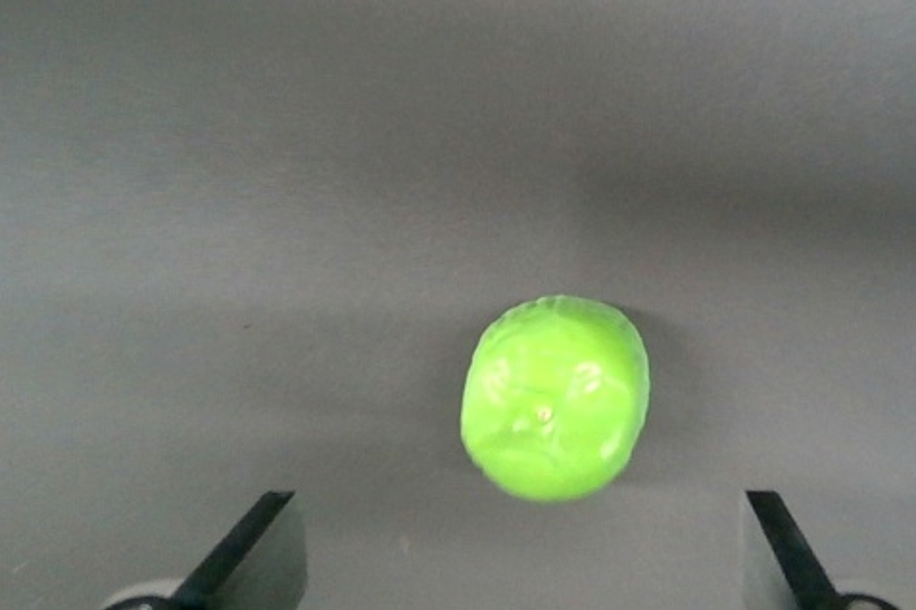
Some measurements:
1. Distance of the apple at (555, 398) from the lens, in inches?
9.4 inches
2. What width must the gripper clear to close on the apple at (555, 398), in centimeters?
6.1 centimeters
